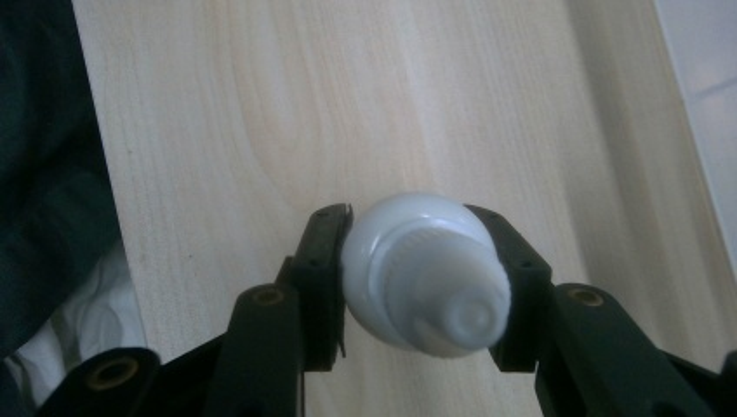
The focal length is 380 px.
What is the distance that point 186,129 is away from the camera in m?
0.134

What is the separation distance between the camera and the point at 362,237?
0.265ft

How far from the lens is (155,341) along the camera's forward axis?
0.131 metres

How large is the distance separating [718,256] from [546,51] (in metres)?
0.103

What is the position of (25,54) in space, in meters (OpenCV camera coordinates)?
(-0.151, -0.068, 0.166)

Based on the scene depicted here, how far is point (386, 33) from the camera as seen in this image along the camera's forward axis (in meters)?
0.139

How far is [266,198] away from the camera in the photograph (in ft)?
0.442

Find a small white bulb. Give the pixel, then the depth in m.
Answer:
(409, 261), 0.069 m

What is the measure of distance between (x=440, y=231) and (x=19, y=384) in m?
0.236

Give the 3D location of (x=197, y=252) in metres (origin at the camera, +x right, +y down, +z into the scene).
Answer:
(-0.060, 0.016, 0.133)

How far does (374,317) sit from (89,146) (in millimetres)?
184

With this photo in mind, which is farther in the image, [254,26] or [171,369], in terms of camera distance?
[254,26]

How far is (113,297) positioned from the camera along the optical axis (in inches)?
8.34

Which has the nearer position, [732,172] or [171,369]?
[171,369]

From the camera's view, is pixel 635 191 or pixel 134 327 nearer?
pixel 635 191

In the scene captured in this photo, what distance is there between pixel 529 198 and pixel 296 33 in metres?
0.105

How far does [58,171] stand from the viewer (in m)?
0.180

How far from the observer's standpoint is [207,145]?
0.440 ft
